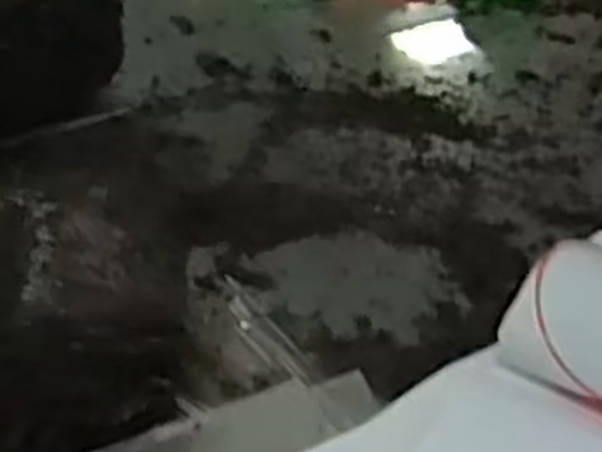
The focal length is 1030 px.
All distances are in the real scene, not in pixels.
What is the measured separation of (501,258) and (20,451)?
366 millimetres

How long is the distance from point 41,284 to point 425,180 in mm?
374

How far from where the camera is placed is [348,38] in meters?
1.084

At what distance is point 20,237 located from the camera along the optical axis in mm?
662

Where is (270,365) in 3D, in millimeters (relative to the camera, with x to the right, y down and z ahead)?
(-20, 90, 678)

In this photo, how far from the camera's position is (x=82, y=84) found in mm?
952

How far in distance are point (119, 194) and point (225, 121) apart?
146 mm

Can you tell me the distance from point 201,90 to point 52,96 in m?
0.147

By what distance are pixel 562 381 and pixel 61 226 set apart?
325 millimetres

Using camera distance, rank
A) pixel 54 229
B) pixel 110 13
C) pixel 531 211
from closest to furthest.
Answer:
pixel 54 229, pixel 531 211, pixel 110 13

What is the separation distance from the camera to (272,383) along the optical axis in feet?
2.189

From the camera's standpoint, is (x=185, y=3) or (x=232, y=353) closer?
(x=232, y=353)

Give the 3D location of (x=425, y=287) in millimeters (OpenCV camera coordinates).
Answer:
(90, 44, 746)

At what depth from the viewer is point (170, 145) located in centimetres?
92.1

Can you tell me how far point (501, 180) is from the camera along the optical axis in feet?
2.817

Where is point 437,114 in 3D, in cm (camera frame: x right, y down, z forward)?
(12.5, -10.2, 94.2)

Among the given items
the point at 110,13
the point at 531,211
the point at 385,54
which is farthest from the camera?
the point at 385,54

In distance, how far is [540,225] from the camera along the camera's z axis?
81.0 centimetres

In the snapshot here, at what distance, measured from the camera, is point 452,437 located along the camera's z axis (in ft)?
1.912

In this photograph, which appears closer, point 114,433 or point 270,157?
point 114,433

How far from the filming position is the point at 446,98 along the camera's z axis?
3.166 ft

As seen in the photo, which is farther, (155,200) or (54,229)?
(155,200)

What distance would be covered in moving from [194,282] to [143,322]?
0.516ft
